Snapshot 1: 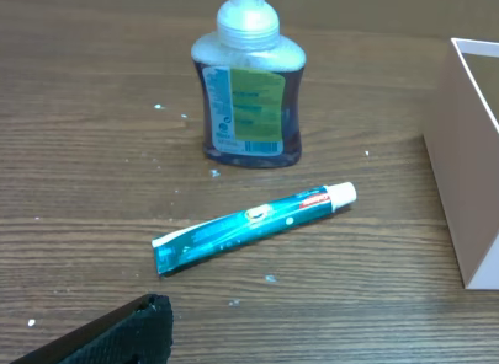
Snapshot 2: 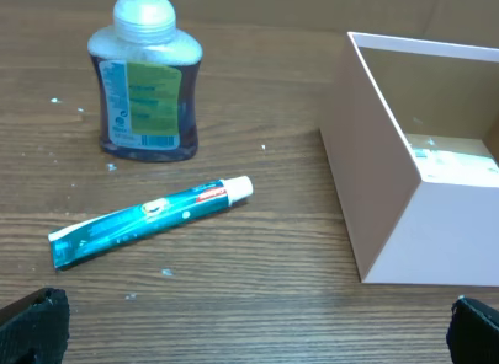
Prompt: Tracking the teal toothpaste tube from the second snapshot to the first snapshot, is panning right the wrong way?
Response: no

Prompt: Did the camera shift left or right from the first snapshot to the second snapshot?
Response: right

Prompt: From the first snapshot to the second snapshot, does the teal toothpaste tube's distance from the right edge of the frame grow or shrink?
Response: grow

